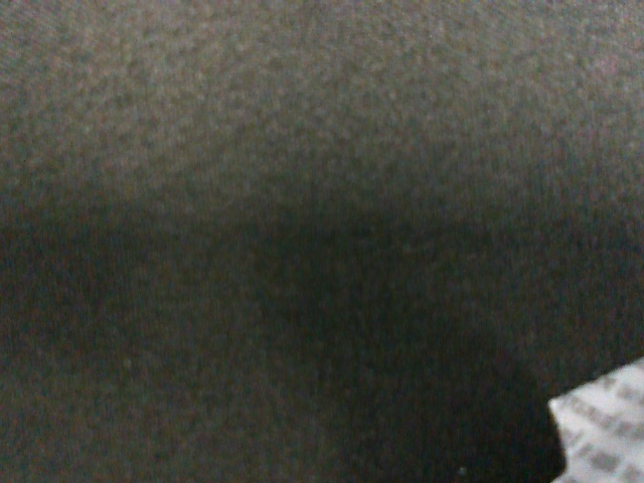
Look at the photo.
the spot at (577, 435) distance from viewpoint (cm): 6
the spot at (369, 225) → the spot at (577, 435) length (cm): 3
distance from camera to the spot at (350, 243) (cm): 7
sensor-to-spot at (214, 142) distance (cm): 7
